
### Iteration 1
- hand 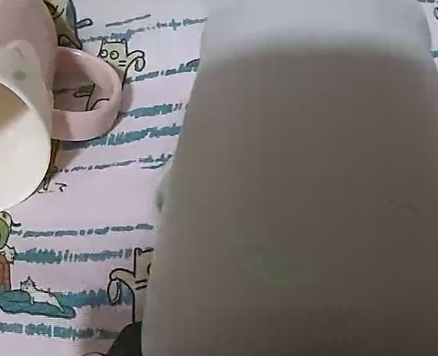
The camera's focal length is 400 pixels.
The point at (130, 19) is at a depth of 204 mm.
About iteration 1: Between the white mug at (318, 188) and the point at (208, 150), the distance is 28 mm.

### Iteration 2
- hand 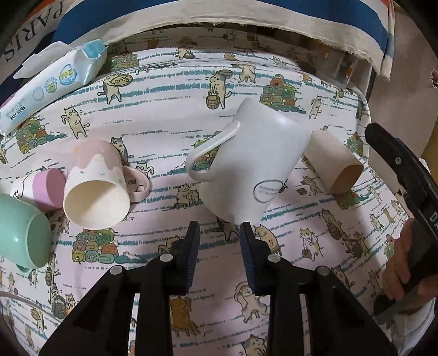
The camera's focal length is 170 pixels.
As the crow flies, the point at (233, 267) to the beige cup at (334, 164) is 208 mm.
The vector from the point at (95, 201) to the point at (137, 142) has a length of 103 mm.
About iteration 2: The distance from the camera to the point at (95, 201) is 187 mm.
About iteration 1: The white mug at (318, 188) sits 80 mm from the camera.
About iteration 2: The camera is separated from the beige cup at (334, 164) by 215 mm.
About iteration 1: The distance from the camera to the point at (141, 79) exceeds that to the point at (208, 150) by 114 mm.
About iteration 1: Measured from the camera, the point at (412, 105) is 90 mm away.
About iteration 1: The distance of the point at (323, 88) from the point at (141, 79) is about 137 mm.
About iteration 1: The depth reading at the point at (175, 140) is 177 mm.
